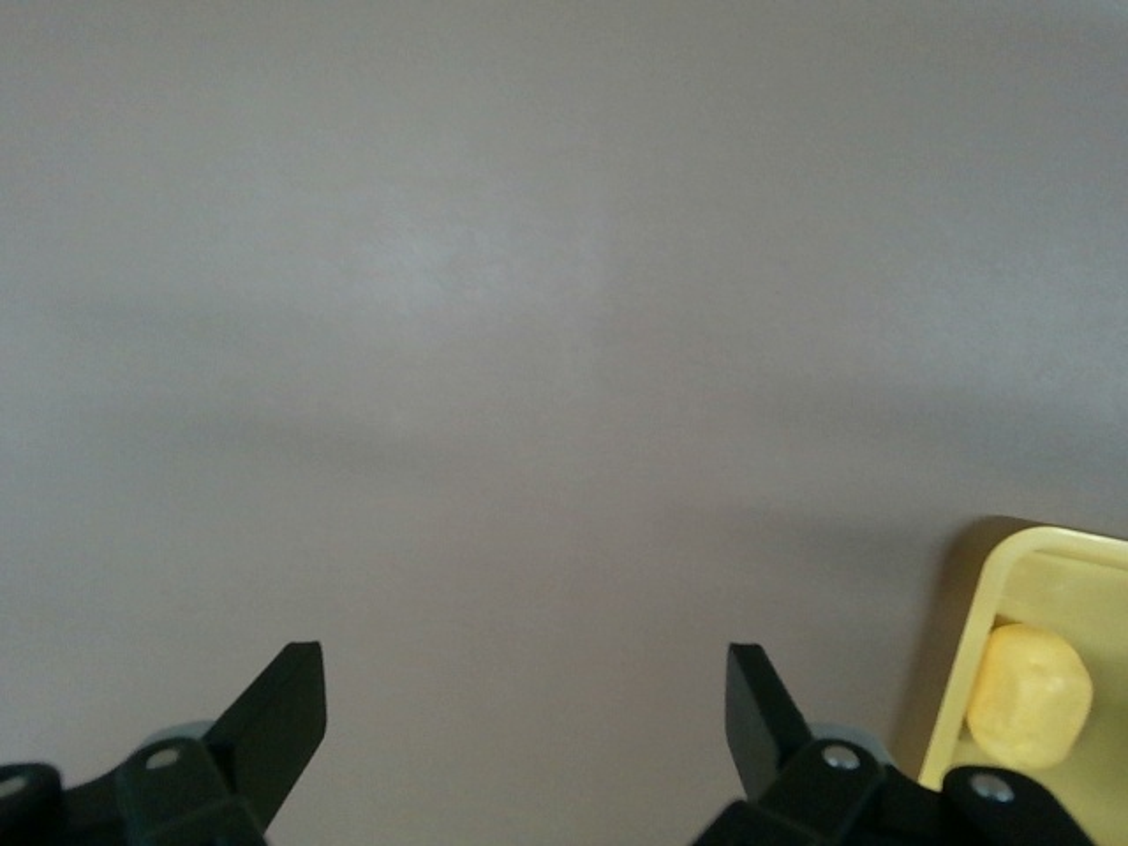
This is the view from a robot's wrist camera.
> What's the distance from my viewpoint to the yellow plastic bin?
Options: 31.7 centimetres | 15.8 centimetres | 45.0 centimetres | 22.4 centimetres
45.0 centimetres
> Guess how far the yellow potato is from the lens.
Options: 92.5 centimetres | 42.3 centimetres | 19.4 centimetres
42.3 centimetres
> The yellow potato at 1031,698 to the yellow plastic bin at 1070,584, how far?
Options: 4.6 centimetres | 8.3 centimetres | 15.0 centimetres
8.3 centimetres
